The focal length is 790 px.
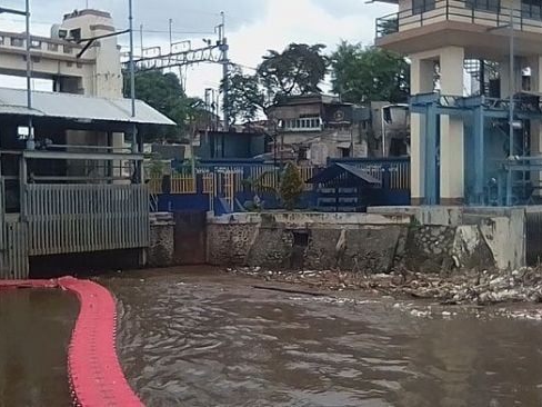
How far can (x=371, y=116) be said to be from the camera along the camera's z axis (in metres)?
39.0

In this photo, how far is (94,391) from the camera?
32.7ft

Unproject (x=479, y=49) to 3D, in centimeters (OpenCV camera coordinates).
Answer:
(725, -536, 2765)

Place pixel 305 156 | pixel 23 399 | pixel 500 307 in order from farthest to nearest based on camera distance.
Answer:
pixel 305 156 → pixel 500 307 → pixel 23 399

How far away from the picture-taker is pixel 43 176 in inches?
1016

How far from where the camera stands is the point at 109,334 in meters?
14.4

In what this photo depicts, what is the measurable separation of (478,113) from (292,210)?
280 inches

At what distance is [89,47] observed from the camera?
2964 cm

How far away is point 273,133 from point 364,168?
45.0 ft

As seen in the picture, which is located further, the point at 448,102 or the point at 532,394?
the point at 448,102

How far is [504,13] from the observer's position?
88.9 feet

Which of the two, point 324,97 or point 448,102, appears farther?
point 324,97

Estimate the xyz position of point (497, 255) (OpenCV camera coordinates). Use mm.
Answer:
(6632, 1516, 23322)

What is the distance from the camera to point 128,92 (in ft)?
162

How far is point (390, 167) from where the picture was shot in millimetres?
29636

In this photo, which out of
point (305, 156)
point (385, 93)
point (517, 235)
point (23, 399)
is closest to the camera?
point (23, 399)

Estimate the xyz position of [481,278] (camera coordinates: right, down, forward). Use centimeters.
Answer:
(565, 201, 2132)

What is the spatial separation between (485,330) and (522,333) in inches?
27.3

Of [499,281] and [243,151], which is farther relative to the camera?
[243,151]

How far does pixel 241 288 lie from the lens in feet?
72.4

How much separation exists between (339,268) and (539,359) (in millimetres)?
11809

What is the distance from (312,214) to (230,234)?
3265 millimetres

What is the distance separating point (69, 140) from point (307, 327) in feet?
48.5
